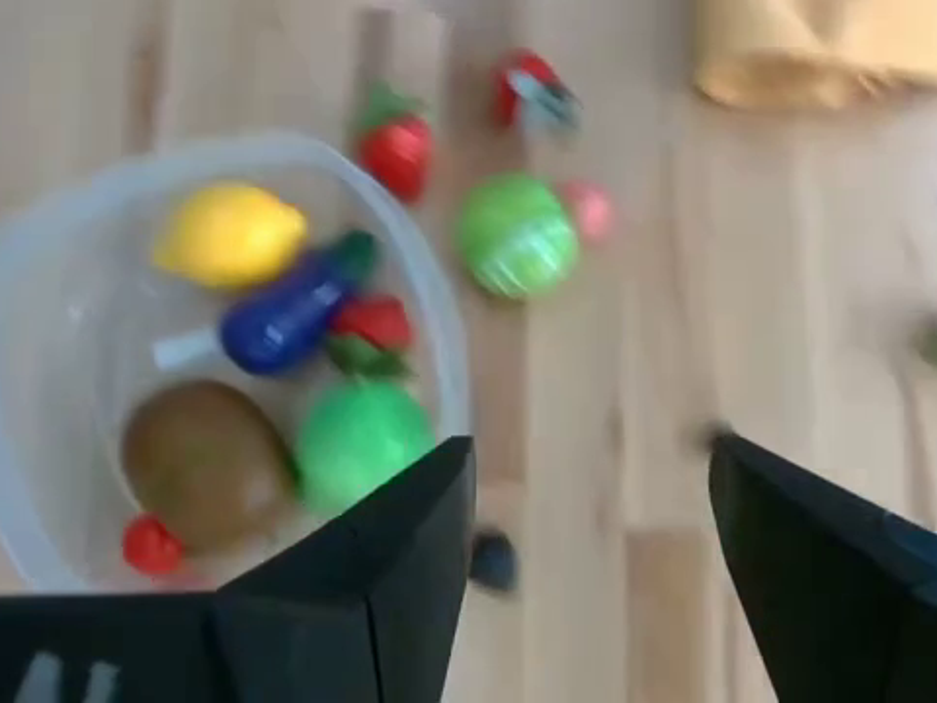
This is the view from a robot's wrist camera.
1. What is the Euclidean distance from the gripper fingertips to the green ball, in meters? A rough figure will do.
0.16 m
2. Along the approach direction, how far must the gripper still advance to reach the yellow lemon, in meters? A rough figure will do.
0.15 m
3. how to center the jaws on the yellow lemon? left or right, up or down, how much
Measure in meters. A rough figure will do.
Left 0.13 m; up 0.01 m
